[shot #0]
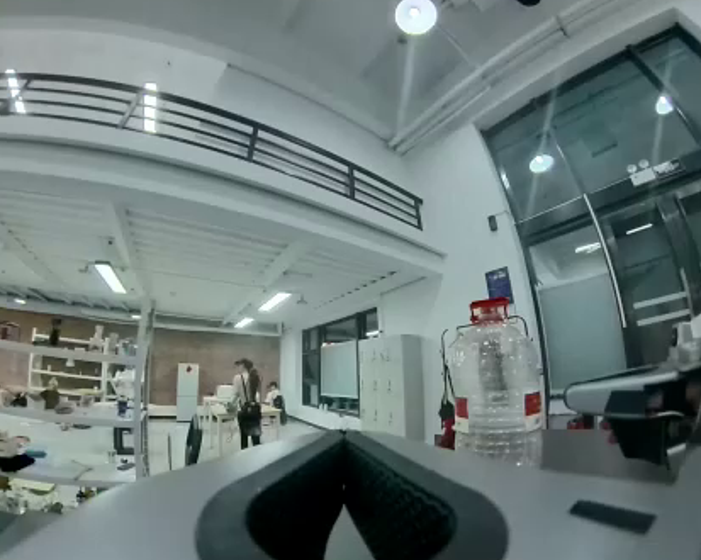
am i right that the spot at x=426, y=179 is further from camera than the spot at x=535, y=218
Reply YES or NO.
YES
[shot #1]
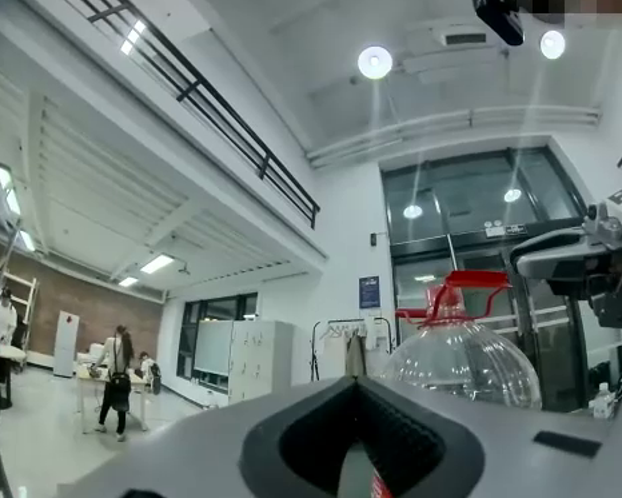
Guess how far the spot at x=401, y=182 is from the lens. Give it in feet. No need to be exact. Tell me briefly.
The camera is 12 ft from the spot at x=401, y=182.
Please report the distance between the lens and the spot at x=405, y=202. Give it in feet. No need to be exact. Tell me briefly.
The camera is 11 ft from the spot at x=405, y=202.
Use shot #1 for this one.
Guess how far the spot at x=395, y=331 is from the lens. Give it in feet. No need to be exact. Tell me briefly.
It's about 8 ft away.
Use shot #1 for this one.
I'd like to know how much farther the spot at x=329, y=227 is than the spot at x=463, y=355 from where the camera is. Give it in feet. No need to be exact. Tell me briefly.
About 11 ft further away.
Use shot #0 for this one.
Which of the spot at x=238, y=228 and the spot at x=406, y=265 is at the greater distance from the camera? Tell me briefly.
The farther one is the spot at x=406, y=265.
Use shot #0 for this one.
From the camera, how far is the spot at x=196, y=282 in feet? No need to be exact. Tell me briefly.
About 13 ft from the camera.
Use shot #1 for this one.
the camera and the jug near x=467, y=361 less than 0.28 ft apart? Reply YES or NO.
NO
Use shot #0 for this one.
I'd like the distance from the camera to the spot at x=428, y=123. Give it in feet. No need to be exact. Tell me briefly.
The camera is 12 ft from the spot at x=428, y=123.
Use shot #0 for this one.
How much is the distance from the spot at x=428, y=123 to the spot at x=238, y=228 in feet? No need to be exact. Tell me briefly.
The distance is about 11 ft.
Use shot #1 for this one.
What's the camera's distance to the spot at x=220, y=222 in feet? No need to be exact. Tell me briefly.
9 ft or so.
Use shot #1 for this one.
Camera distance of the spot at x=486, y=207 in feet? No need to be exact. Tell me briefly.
It's roughly 8 ft from the lens.
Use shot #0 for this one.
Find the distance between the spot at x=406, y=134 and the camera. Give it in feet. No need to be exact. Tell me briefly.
I'd say 13 ft.
